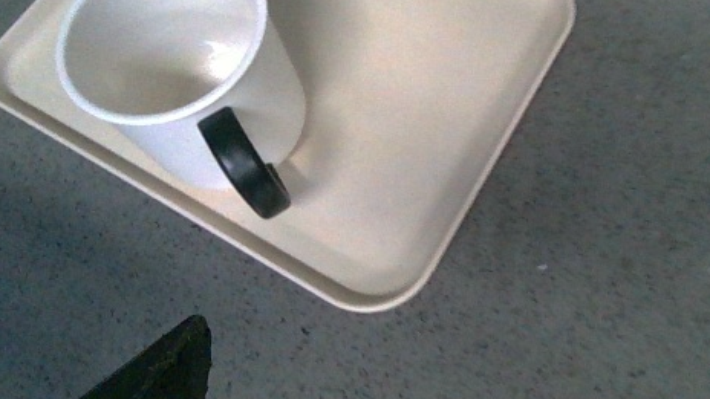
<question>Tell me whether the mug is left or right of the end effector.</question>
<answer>left</answer>
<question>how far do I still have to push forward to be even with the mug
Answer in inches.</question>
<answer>9.8 inches</answer>
